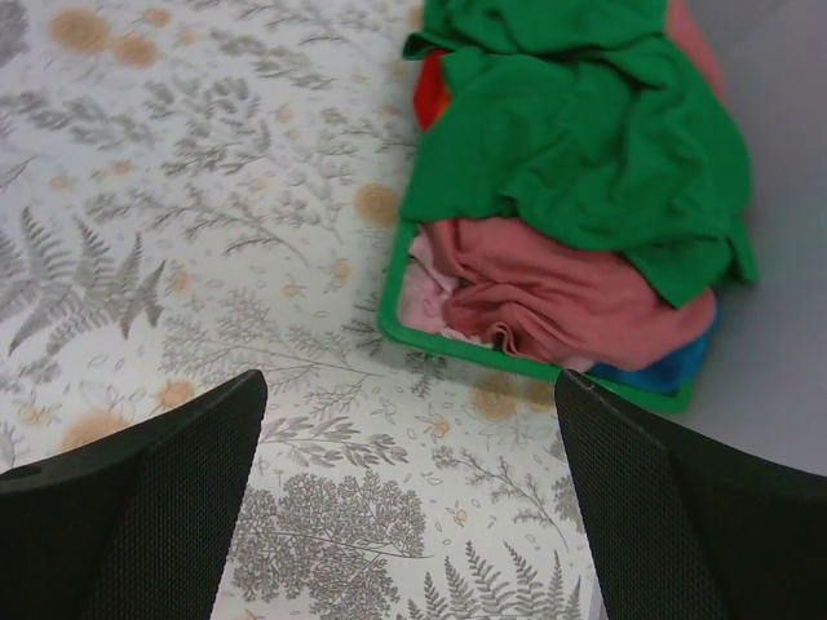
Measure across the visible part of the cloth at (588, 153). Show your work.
True span ≈ 23.2 cm
Edge pixels: (418, 153), (746, 153)
Span in the image = 746 - 418 = 328 px
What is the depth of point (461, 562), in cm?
36.7
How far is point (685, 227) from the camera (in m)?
0.29
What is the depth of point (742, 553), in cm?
6.4
